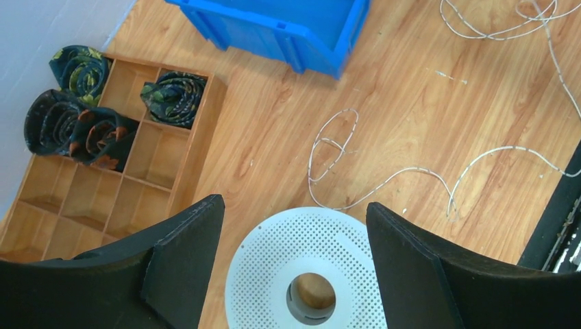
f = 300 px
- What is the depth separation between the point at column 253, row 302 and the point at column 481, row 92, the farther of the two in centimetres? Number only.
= 5.3
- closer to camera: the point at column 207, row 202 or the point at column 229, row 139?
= point at column 207, row 202
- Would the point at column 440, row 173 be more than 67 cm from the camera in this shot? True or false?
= False
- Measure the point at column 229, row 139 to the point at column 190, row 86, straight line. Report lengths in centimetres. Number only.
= 9.2
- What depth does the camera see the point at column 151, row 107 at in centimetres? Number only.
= 39.6
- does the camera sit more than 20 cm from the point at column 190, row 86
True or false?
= True
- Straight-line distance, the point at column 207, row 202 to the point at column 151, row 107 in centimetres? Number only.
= 32.2
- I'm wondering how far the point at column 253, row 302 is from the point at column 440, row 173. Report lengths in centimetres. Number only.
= 27.7
